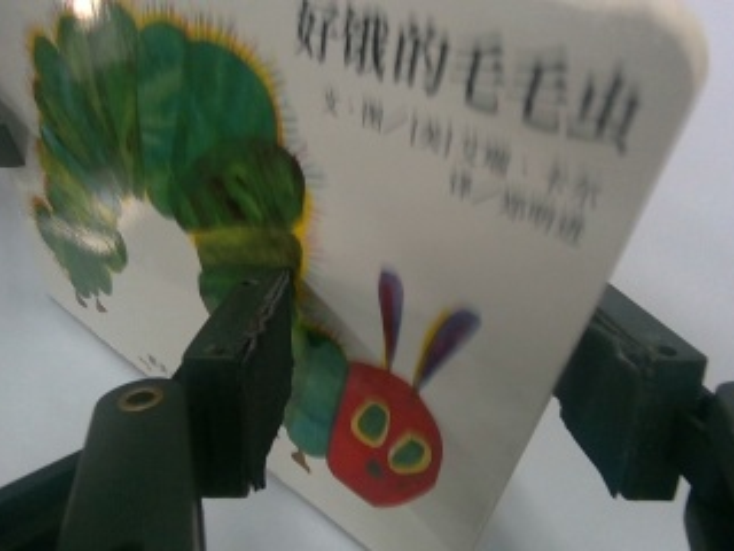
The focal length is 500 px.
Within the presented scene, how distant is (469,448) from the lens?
0.082m

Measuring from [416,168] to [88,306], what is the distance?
0.508 ft

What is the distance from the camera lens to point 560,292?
6.4 cm

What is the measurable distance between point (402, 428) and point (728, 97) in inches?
8.83

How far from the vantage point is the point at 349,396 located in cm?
9.4

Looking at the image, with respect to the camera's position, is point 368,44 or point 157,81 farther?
point 157,81

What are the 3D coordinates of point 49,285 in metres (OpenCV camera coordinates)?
(-0.123, 0.004, 0.194)

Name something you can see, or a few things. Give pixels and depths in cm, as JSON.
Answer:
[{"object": "cover", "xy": [439, 173], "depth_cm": 6.8}]

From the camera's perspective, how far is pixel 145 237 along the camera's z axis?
127 mm

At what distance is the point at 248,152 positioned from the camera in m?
0.087

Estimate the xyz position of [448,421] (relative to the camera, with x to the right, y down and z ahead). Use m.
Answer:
(0.014, 0.024, 0.083)

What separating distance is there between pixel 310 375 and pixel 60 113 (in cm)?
9.8

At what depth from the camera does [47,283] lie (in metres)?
0.195

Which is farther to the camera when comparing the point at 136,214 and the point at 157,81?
the point at 136,214

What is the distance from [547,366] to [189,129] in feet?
0.245

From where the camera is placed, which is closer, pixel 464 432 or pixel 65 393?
pixel 464 432

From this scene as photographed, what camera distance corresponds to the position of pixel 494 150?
0.062 meters

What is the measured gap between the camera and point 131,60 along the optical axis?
0.096 m
